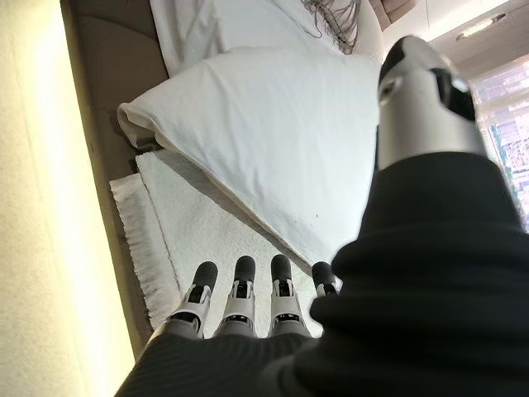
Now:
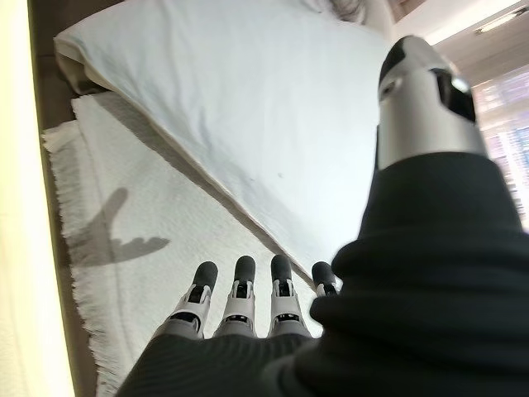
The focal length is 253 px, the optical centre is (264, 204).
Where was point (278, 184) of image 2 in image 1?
[316, 224]
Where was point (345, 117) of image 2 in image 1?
[357, 153]
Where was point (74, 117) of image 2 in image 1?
[137, 171]
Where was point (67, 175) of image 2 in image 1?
[134, 221]
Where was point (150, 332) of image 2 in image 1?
hidden
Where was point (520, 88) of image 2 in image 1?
[496, 87]
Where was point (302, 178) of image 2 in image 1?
[332, 215]
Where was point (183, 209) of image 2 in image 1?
[236, 246]
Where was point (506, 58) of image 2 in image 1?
[483, 60]
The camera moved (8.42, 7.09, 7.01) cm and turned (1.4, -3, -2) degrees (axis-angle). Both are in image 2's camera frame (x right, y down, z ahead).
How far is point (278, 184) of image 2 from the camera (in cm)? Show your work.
Same point in image 1: (316, 224)
Lens distortion: small
Corrected for the turn = (316, 224) rotated by (-1.4, 3, 2) degrees = (329, 233)
Shift in x = 329 - 278 = 51 px
Pixels from centre = 329 - 264 = 65 px
Depth = (focal length · move right - pixels from centre · move ahead) / shift = (253 · 8.42 - 65 · 7.01) / 51 = (2130.26 - 455.65) / 51 = 1674.61 / 51 = 32.8 cm
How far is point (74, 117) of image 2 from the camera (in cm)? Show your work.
Same point in image 1: (137, 171)
Lens distortion: small
Corrected for the turn = (137, 171) rotated by (-1.4, 3, 2) degrees = (155, 174)
Shift in x = 155 - 74 = 81 px
Pixels from centre = 155 - 264 = -109 px
Depth = (focal length · move right - pixels from centre · move ahead) / shift = (253 · 8.42 - (-109) · 7.01) / 81 = (2130.26 - (-764.09)) / 81 = 2894.35 / 81 = 35.7 cm
